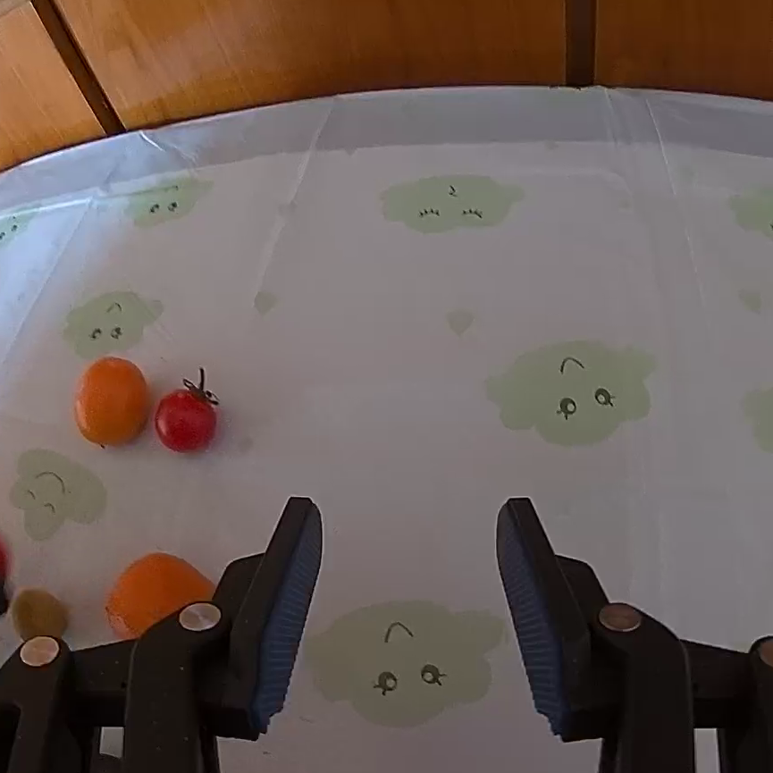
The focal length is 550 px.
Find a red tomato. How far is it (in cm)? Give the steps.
Location: (183, 413)
Edges: (175, 391), (202, 450)
Apparent size = sqrt((202 - 175)^2 + (450 - 391)^2) = 65 px
Actual size ≈ 2.6 cm
Depth = focal length * actual size / apparent size = 550 * 2.6 / 65 = 22.0 cm
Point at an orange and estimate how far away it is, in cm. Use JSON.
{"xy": [113, 401], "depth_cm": 21.3}
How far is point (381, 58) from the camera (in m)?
0.335
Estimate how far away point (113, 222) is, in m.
0.317
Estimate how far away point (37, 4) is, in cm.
29.0
